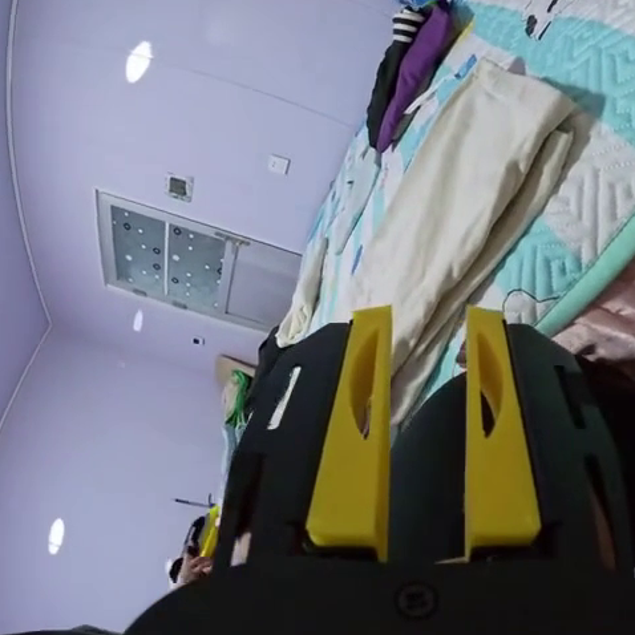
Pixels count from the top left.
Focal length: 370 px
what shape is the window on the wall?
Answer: It's rectangular.
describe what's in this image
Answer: A black gripper with yellow fingertips is over a bed with clothes laid out on a patterned quilt, in a room with pale purple walls, and the view is tilted sideways.
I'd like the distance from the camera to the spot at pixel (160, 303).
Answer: roughly 2.99m
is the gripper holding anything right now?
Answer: No, it looks empty
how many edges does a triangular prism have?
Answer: A triangular prism has 9 edges.
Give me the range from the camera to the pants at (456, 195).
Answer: roughly 0.30m
